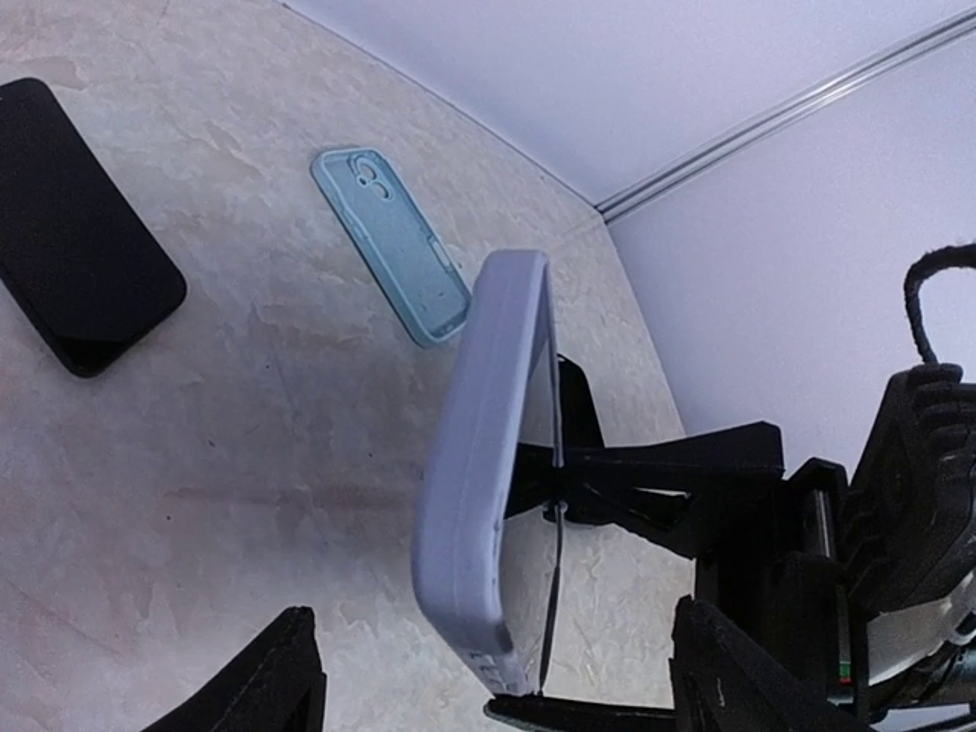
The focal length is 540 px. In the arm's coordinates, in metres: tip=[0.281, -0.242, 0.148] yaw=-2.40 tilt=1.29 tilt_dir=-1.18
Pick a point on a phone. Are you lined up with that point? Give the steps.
Phone: at (86, 270)
Where the gripper would land if lowered straight down: (209, 654)
Offset right in the picture ~ -0.102 m
Offset up in the picture ~ 0.123 m
Picture right, in the arm's axes = (cos(yaw), sin(yaw)) = (cos(-2.40), sin(-2.40)) = (-0.737, -0.675)
Picture up, in the arm's axes = (-sin(yaw), cos(yaw)) = (0.675, -0.737)
Move = offset right * picture right + offset up * picture up = -0.102 * (-0.737, -0.675) + 0.123 * (0.675, -0.737) = (0.158, -0.022) m
New position = tip + move = (0.281, -0.242) + (0.158, -0.022) = (0.439, -0.264) m
Distance to move = sqrt(0.158**2 + (-0.022)**2) = 0.160 m
Lined up (within 0.02 m)? 0.160 >= 0.02, so no
